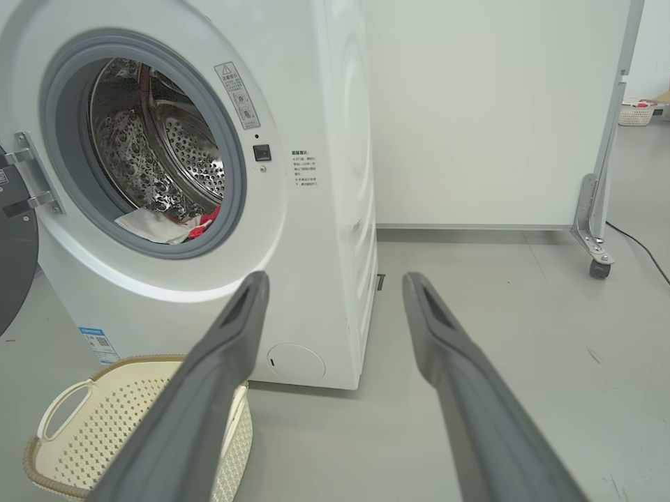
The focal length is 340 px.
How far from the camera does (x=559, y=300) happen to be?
74.6cm

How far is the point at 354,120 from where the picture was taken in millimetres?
504

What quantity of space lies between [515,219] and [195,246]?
0.834 metres

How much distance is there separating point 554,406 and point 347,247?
41.1cm

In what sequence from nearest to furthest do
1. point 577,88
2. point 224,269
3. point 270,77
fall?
point 270,77, point 224,269, point 577,88

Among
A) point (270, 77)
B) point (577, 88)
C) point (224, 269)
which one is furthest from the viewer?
point (577, 88)

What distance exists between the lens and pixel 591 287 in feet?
2.493

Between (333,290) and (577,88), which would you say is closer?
(333,290)

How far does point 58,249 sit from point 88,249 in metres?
0.044

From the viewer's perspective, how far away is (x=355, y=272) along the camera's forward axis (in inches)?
20.10

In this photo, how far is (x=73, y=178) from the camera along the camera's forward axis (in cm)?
48.7

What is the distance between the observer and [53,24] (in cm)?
39.4

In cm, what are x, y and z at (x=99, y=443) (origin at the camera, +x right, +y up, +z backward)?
(-33.5, -27.4, -44.8)

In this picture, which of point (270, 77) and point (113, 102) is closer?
point (270, 77)

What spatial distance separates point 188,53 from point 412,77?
57.5 cm

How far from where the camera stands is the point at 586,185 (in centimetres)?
87.7

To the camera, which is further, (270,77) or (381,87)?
(381,87)

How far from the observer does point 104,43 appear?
0.398 meters

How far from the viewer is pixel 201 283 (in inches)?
20.84

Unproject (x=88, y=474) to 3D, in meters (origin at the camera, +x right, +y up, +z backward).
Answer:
(-0.333, -0.301, -0.418)

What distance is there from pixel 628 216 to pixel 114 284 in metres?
1.306

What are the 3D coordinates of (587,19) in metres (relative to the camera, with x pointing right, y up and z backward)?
(0.500, 0.458, -0.705)

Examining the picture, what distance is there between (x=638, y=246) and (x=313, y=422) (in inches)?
35.15
